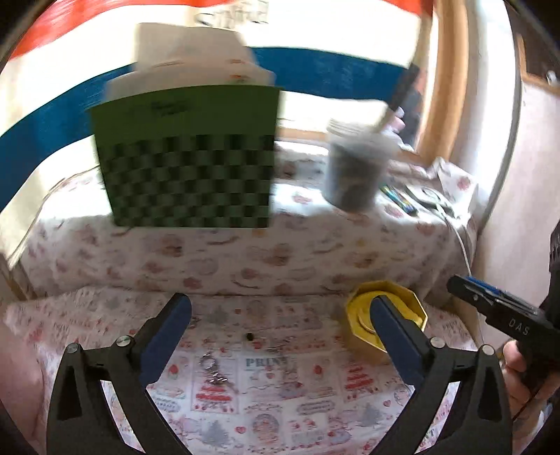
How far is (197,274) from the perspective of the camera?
0.895 feet

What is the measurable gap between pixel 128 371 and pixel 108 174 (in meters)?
0.178

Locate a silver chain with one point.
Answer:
(214,371)

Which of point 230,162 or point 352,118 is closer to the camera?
point 230,162

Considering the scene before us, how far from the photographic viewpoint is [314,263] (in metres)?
0.282

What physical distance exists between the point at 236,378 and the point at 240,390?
0.056ft

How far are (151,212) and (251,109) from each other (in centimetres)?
13.4

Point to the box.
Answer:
(402, 307)

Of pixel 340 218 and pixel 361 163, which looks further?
pixel 340 218

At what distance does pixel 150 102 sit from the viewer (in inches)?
4.64

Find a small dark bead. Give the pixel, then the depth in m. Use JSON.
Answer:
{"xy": [249, 337], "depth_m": 0.255}

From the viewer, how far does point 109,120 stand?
117 mm

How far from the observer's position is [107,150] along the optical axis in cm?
13.3

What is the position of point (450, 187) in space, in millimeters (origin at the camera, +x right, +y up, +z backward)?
(340, 92, -319)

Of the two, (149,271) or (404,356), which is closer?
(404,356)

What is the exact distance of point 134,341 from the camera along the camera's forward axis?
63 millimetres

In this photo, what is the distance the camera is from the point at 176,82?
0.122m

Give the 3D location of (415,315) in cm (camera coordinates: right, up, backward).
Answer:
(20.1, -11.9, -25.1)

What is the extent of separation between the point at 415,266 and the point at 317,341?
21.2cm

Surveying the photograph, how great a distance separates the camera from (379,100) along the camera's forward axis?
20.2cm
